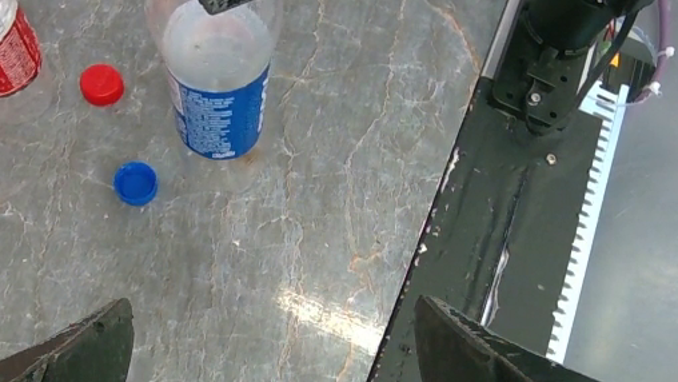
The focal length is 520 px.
Question: Which direction, left or right from the camera's perspective, does the red cap seen at <102, 83> travel if someone pushes it directly away from the blue-labelled bottle seen at <216, 56>?
A: right
B: left
Answer: B

Question: If you extend the line from the blue-labelled bottle seen at <216, 56> through the red cap seen at <102, 83> beyond the red cap seen at <102, 83>, does it keep heading right or left horizontally?
A: right
B: left
Answer: B

Question: Compared with panning right, does panning the camera left carry less or more chance of the blue cap seen at <134, 182> blocking the middle of the view?
A: less
B: more
Answer: B

Question: Were both items moved onto the same ray from the camera without changing their distances, which would be the occluded one, the blue cap seen at <134, 182> or the blue-labelled bottle seen at <216, 56>?
A: the blue cap
B: the blue-labelled bottle
Answer: A

Question: Suppose you list the objects from nearest to farthest relative to the camera. Is the blue-labelled bottle seen at <216, 56> listed earlier than the red cap seen at <102, 83>?
A: yes
B: no
Answer: A

